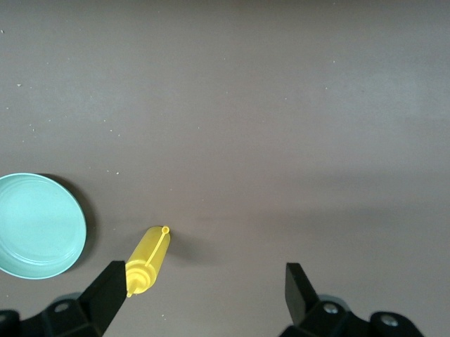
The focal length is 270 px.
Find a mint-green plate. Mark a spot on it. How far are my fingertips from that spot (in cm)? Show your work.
Where the fingertips would meet: pixel (208, 268), depth ≈ 16.4 cm
Mint-green plate: pixel (43, 224), depth ≈ 50.2 cm
Forward = object depth − fingertip depth = 50.2 − 16.4 = 33.8 cm
Right of the fingertips ≈ -33.1 cm
Down from the fingertips ≈ 4.2 cm
Straight-line distance = √(forward² + right² + down²) = √(33.8² + (-33.1)² + 4.2²) = 47.5 cm
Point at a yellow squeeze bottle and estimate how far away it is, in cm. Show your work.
Pixel: (143, 266)
Edges: (131, 255), (160, 266)
Size in pixels = √((160 − 131)² + (266 − 255)²) = 31 px
Actual size ≈ 4.4 cm
Depth = focal length × actual size ÷ size in pixels = 270 × 4.4 ÷ 31 = 38.3 cm
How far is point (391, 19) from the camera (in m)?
0.459
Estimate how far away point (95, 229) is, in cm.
50.9
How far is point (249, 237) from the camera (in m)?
0.511
